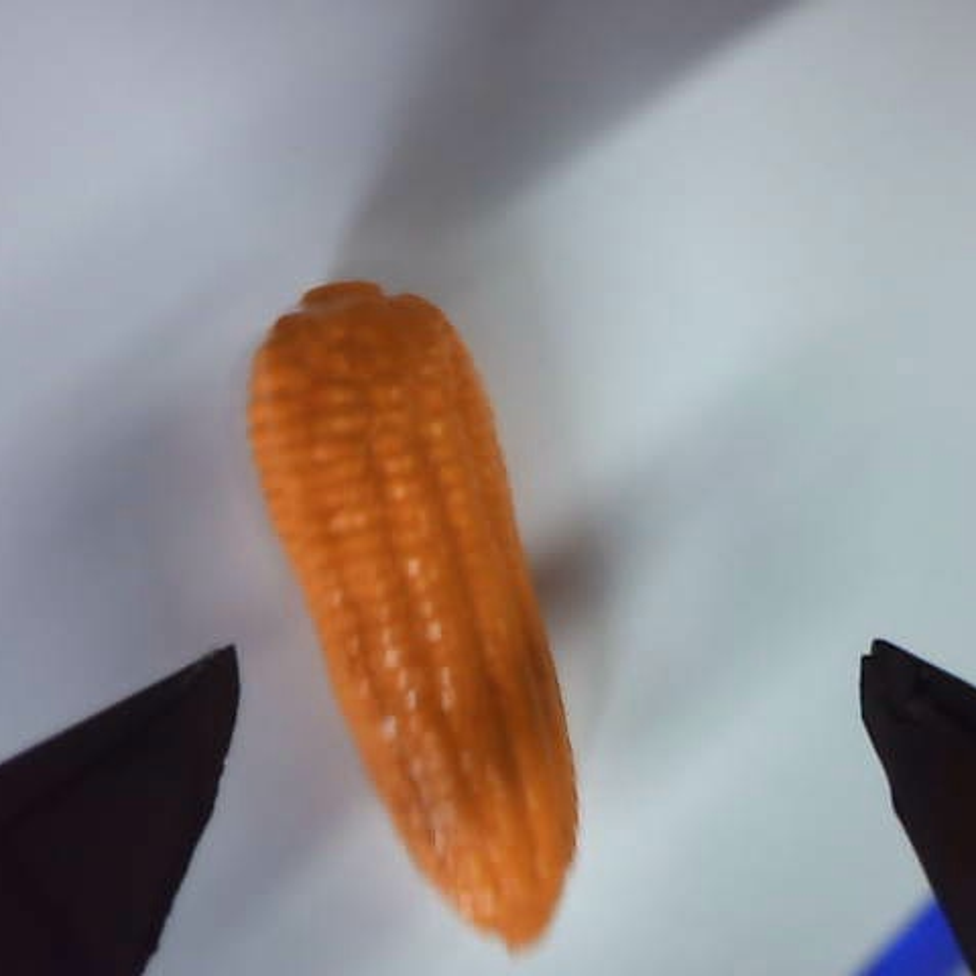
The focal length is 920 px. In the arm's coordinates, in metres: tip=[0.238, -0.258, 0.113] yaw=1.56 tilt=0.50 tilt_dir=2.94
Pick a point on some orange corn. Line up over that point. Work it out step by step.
Orange corn: pixel (379, 456)
Going straight down, the gripper lands at: (528, 659)
Offset right in the picture ≈ -0.027 m
Offset up in the picture ≈ 0.037 m
Picture right, in the arm's axes = (cos(yaw), sin(yaw)) = (cos(1.56), sin(1.56)) = (0.011, 1.000)
Picture up, in the arm's axes = (-sin(yaw), cos(yaw)) = (-1.000, 0.011)
Move = offset right · picture right + offset up · picture up = -0.027 · (0.011, 1.000) + 0.037 · (-1.000, 0.011) = (-0.037, -0.027) m
Goal = tip + move = (0.238, -0.258) + (-0.037, -0.027) = (0.201, -0.285) m
Length of the move = √((-0.037)² + (-0.027)²) = 0.046 m
Lined up before moving (within 0.02 m)? 0.046 ≥ 0.02, so no
